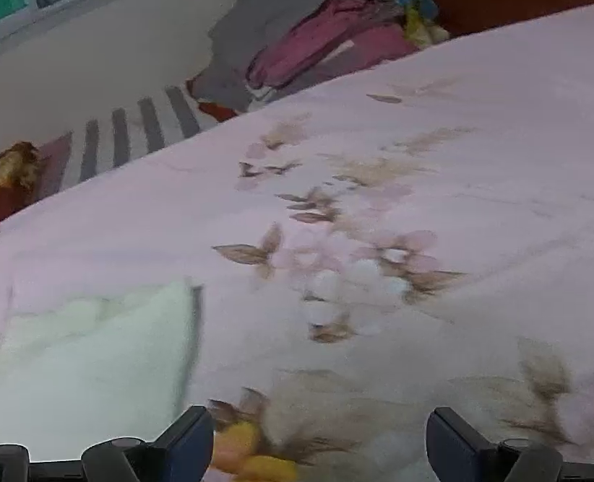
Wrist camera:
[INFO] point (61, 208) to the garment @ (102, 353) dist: 10 inches
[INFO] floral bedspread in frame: Yes
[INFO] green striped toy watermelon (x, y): Not in this picture
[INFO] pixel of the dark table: Dark table not found
